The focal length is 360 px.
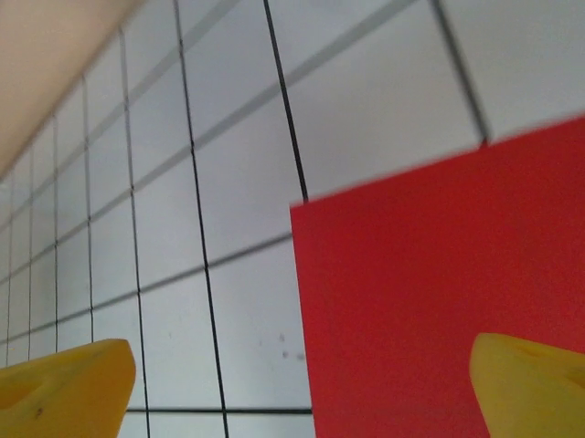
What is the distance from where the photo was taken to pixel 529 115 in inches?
5.85

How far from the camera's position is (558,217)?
0.139 m

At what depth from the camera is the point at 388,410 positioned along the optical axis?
0.567ft

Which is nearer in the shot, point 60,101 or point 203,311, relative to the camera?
point 203,311

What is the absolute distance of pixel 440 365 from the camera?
0.160 metres

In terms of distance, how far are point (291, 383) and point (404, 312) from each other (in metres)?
0.084

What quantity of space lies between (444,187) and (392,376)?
0.306ft

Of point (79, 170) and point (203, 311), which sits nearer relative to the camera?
point (203, 311)

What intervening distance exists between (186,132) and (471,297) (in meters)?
0.248

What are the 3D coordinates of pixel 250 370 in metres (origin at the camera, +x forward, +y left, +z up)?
(0.232, 0.027, -0.096)

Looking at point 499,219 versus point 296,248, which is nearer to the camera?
point 499,219

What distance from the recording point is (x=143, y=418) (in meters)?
0.304

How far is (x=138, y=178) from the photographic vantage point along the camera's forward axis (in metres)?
0.348

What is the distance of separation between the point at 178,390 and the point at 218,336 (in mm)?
64

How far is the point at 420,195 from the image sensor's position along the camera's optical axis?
0.570 ft

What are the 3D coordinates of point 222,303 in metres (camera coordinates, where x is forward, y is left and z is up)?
(0.255, 0.049, -0.057)

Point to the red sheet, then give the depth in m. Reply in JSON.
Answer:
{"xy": [439, 301], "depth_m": 0.163}

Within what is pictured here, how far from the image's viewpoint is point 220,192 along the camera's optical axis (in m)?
0.268
